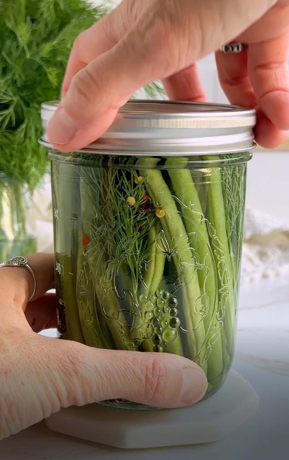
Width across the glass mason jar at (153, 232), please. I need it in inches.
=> 3.1 inches.
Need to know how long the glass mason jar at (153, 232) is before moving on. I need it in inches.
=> 5.1 inches.
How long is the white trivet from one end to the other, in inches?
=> 3.6 inches.
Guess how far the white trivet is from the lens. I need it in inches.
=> 12.7 inches.
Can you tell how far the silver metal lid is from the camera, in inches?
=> 11.7 inches.
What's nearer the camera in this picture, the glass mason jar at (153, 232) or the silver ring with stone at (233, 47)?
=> The glass mason jar.
